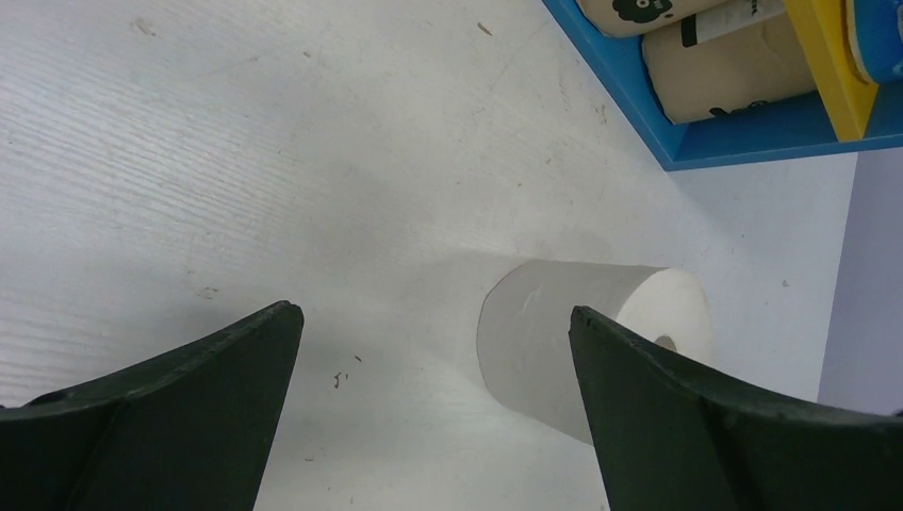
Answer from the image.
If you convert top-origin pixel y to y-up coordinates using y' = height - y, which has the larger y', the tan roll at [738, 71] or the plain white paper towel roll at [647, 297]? The tan roll.
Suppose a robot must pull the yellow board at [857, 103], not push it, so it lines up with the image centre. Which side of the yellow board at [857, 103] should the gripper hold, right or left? Left.
